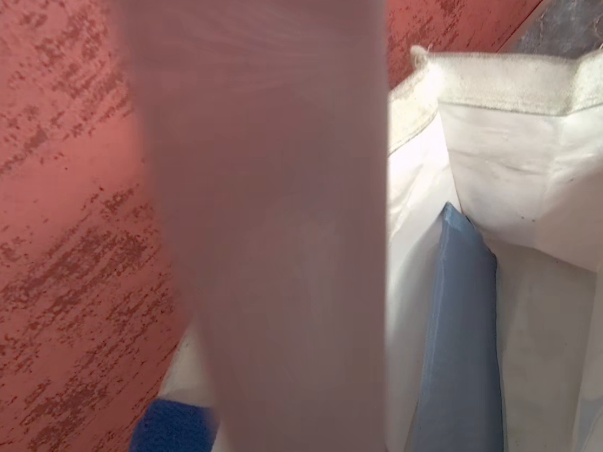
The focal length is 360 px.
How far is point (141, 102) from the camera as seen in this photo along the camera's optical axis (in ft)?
0.770

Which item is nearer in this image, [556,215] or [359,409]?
[359,409]

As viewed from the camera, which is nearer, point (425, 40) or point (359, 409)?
point (359, 409)

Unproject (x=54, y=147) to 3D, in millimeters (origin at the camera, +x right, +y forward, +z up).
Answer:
(-143, 233, 44)

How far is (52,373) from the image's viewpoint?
0.319 meters

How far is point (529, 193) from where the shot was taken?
8.43 inches

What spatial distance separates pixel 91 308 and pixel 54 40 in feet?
0.606

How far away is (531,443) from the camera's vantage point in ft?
0.879

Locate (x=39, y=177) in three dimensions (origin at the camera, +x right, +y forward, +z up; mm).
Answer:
(-154, 238, 28)

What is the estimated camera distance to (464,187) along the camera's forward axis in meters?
0.246

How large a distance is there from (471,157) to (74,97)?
237 millimetres

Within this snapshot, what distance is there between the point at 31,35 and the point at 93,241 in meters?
0.128

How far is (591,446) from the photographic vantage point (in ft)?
0.723

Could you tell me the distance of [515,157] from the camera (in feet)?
0.634

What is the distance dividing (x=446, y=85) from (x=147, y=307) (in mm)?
294

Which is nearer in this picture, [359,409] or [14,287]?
[359,409]

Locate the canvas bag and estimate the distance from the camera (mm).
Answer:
(564, 89), 147 mm

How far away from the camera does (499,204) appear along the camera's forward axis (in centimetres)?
24.3

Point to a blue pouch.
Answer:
[463, 329]
